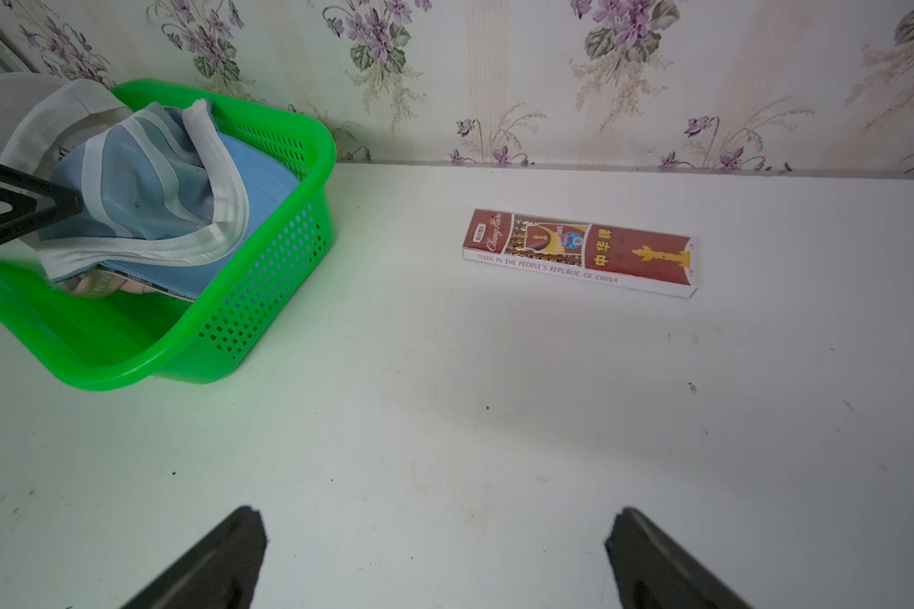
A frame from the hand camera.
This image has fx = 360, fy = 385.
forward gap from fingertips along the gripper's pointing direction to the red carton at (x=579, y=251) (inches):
9.7
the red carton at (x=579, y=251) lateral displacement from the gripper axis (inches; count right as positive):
+5.1
